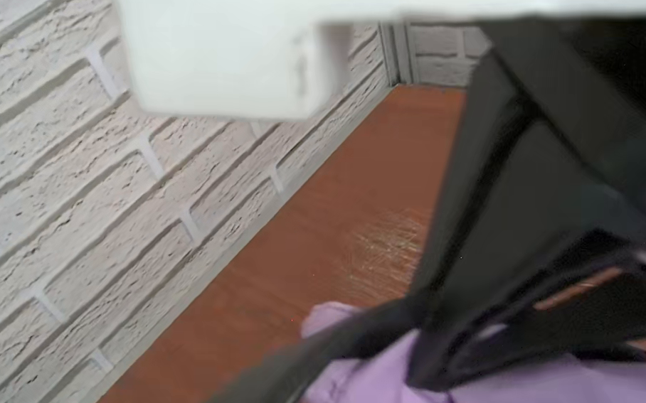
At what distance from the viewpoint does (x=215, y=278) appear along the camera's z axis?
556 millimetres

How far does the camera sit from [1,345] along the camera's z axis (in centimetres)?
42.4

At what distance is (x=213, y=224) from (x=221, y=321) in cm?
13.6

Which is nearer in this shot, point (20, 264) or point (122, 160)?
point (20, 264)

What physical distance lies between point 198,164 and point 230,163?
1.96 inches

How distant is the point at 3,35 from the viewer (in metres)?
0.388

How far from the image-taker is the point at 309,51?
6.3 cm

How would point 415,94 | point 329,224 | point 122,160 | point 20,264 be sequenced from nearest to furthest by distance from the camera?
1. point 20,264
2. point 122,160
3. point 329,224
4. point 415,94

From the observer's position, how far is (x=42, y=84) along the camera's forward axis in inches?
16.39

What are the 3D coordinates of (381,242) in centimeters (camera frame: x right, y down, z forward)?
(6.1, 4.5, 52.9)

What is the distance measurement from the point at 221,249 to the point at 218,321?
0.129 meters

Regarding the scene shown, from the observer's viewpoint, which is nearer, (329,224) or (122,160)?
(122,160)

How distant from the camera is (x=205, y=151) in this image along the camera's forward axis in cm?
56.8

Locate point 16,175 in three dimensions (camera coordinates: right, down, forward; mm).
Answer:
(-278, -21, 412)

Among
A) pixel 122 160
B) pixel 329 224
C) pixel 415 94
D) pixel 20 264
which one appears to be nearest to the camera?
pixel 20 264

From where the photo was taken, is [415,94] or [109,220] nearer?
[109,220]

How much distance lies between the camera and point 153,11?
2.39 inches

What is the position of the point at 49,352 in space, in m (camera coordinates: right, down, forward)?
(-0.287, 0.148, 0.461)

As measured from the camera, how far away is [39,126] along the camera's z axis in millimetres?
420

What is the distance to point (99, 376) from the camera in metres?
0.508

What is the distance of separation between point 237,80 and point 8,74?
426 millimetres

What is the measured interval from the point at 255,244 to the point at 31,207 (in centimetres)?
25.0

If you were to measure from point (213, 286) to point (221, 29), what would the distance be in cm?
51.5
